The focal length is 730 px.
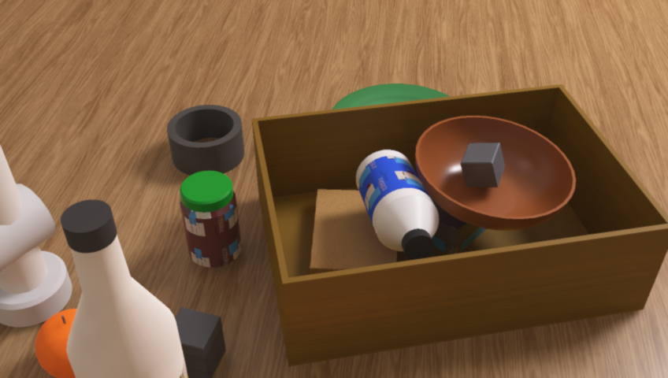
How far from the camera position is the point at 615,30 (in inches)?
49.07

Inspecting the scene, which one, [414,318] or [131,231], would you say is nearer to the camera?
[414,318]

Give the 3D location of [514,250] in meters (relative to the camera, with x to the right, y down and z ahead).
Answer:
(0.167, 0.056, 0.673)

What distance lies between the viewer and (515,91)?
0.878m

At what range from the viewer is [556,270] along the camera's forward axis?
0.703 metres

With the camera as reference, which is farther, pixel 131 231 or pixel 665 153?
pixel 665 153

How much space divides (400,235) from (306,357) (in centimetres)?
15.1

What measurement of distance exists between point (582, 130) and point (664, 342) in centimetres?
25.0

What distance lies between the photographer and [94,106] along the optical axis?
42.19 inches

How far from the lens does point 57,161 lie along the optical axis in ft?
3.186

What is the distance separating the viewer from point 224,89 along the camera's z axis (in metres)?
1.107

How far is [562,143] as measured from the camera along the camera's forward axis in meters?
0.897

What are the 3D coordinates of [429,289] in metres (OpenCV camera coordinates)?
(0.090, 0.094, 0.685)

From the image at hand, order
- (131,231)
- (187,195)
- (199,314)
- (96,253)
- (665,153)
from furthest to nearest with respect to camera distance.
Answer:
1. (665,153)
2. (131,231)
3. (187,195)
4. (199,314)
5. (96,253)

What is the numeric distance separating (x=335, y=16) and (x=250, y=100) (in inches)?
11.74

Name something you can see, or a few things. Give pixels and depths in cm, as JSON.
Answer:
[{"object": "bowl", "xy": [521, 182], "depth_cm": 83.0}, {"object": "cube", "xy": [483, 164], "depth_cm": 78.8}, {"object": "bottle", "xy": [398, 204], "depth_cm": 72.7}]

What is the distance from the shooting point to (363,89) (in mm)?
1075

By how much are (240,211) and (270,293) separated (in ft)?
0.463
